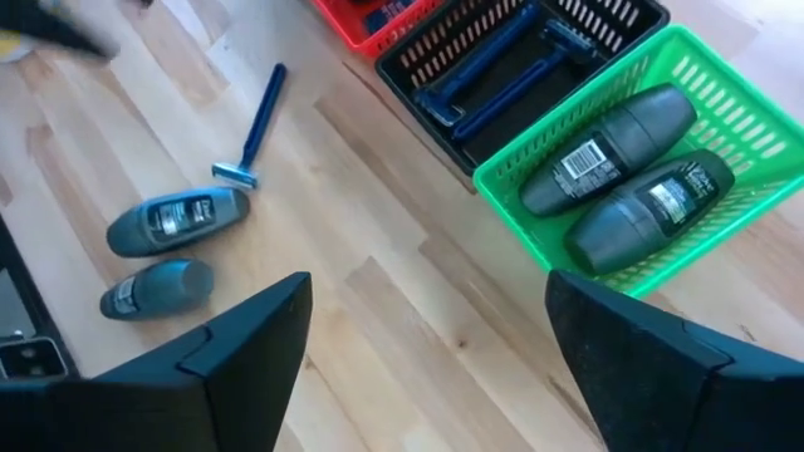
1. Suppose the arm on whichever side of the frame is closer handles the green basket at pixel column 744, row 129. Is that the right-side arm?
yes
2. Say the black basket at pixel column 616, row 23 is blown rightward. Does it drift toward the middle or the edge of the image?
the edge
